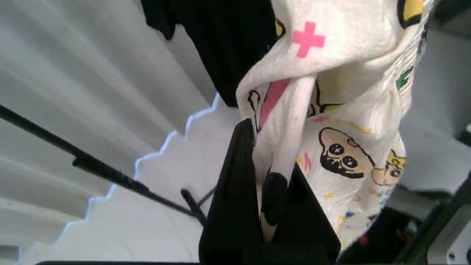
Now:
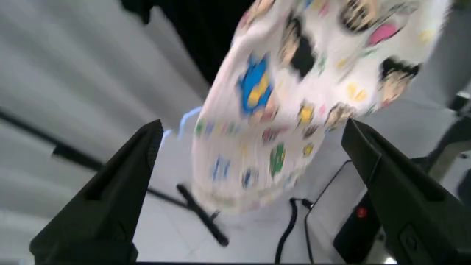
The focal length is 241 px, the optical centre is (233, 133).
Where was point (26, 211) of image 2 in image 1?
[33, 203]
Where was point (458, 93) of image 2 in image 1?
[467, 128]
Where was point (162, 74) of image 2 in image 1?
[175, 79]
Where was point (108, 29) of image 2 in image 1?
[128, 34]
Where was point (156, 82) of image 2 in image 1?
[169, 87]
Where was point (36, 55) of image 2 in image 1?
[57, 56]
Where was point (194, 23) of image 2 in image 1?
[217, 41]
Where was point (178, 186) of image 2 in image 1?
[182, 191]
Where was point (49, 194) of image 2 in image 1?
[56, 188]
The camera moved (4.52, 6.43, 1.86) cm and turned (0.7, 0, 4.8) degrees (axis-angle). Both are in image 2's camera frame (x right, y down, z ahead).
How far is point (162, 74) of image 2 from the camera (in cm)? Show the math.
Match in image 1: (175, 79)
Lens distortion: small
Without the rotation = (175, 79) rotated by (-0.7, 0, -4.8) degrees = (171, 87)
Shift in y = 87 − 74 = 13 px
Pixels from centre = 87 − 133 = -46 px
Depth = (focal length × move down − pixels from centre × move ahead) / shift = (241 × 6.43 − (-46) × 1.86) / 13 = (1549.63 − (-85.56)) / 13 = 1635.19 / 13 = 125.8 cm
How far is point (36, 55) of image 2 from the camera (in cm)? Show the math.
Match in image 1: (57, 56)
Lens distortion: small
Without the rotation = (57, 56) rotated by (-0.7, 0, -4.8) degrees = (52, 74)
Shift in y = 74 − 55 = 19 px
Pixels from centre = 74 − 133 = -59 px
Depth = (focal length × move down − pixels from centre × move ahead) / shift = (241 × 6.43 − (-59) × 1.86) / 19 = (1549.63 − (-109.74)) / 19 = 1659.37 / 19 = 87.3 cm
